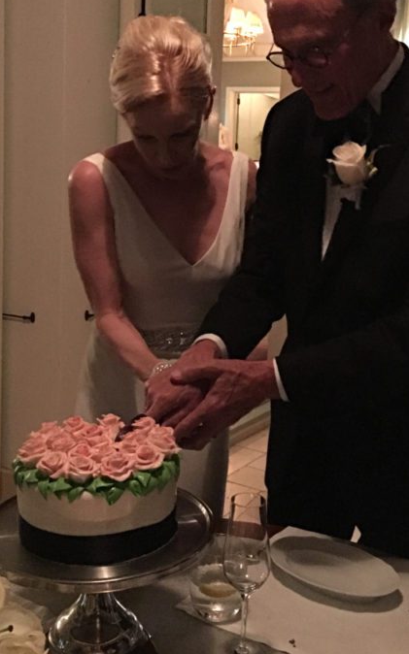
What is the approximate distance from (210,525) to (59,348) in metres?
1.75

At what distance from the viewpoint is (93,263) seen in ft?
6.11

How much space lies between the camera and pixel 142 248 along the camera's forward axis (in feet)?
6.14

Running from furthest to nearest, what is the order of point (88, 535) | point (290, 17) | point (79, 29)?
point (79, 29) > point (290, 17) > point (88, 535)

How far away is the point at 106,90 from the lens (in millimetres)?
2819

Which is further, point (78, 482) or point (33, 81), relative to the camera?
point (33, 81)

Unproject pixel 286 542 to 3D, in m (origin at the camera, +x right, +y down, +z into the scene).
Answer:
(0.13, 0.34, 1.36)

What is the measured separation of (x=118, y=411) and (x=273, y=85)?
4591 mm

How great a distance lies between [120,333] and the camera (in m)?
1.82

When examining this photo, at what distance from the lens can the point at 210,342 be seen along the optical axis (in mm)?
1547

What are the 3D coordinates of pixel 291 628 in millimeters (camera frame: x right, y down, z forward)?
(116, 398, 1163)

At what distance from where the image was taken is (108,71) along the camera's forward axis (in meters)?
2.83

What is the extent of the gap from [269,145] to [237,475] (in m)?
2.15

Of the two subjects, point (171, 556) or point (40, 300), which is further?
point (40, 300)

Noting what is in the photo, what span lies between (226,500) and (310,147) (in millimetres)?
1375

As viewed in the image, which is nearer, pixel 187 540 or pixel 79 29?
pixel 187 540

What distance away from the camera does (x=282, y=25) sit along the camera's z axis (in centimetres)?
136

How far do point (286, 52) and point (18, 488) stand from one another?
2.61 ft

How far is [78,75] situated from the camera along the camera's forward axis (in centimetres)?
271

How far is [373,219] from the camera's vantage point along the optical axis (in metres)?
1.41

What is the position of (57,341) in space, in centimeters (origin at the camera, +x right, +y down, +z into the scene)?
(-48, 4, 286)

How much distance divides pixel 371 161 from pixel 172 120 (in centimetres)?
45

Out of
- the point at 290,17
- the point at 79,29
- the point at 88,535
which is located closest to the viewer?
the point at 88,535
